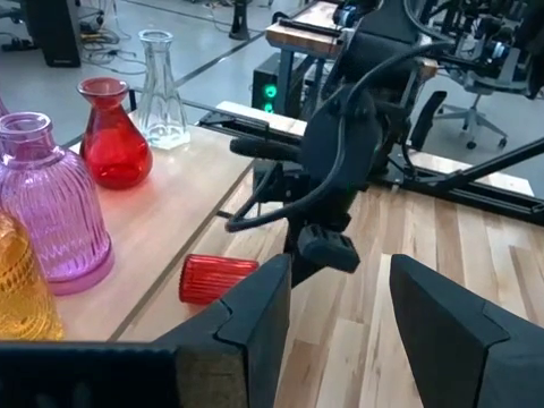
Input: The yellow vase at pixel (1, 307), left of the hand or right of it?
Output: left
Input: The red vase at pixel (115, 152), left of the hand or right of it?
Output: left
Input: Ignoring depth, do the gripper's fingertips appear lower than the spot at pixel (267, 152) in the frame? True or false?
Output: true
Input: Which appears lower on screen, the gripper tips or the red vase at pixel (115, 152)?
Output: the gripper tips
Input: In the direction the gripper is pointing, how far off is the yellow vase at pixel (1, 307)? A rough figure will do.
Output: 6cm
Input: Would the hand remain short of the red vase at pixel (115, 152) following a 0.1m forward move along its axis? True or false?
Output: true
